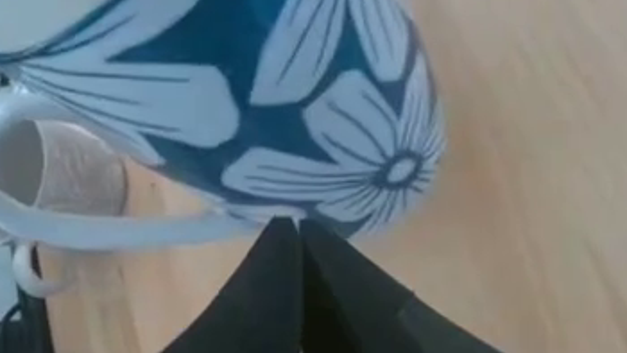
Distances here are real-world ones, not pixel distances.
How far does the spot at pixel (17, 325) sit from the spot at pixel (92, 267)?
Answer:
approx. 8.5 cm
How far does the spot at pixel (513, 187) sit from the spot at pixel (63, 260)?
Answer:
approx. 31.1 cm
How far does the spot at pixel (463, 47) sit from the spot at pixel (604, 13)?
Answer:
approx. 7.6 cm
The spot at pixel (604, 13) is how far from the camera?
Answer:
approx. 33.9 cm
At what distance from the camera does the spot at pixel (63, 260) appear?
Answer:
approx. 41.9 cm
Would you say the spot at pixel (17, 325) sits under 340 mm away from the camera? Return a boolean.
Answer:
false
